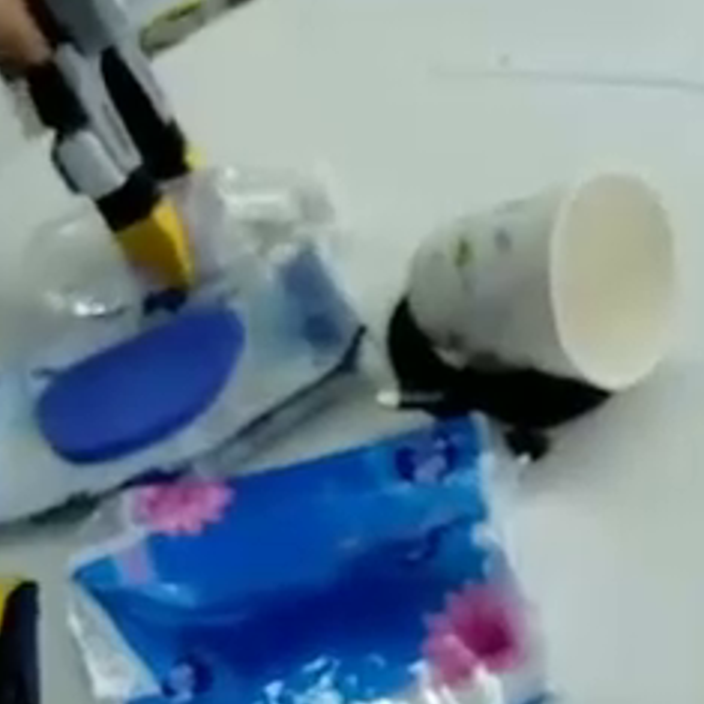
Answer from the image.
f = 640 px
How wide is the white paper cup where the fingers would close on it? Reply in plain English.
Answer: It's about 5.6 cm across.
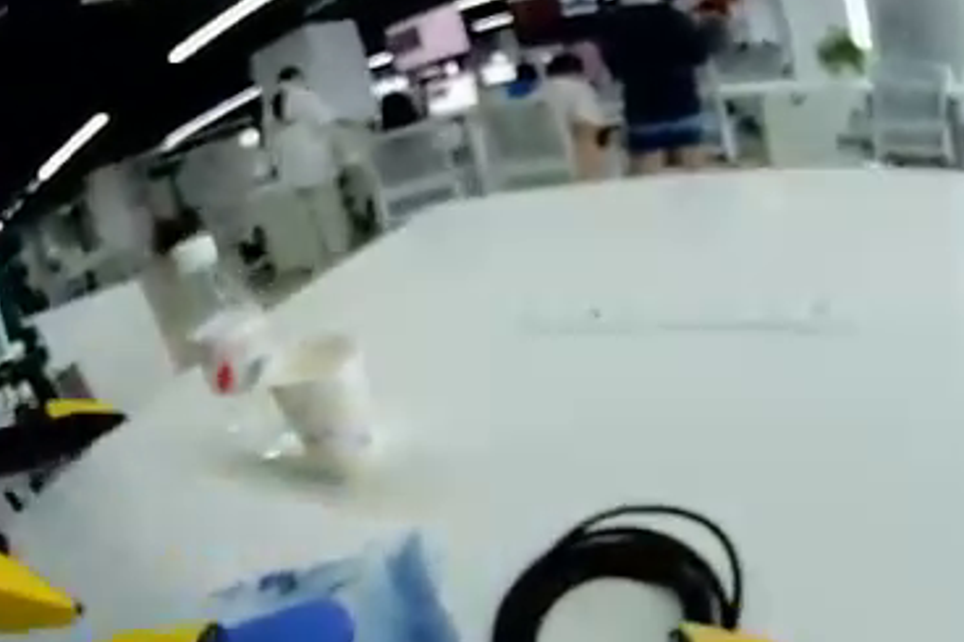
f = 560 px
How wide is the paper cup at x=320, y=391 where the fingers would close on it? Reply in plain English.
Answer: It's about 5.6 cm across.
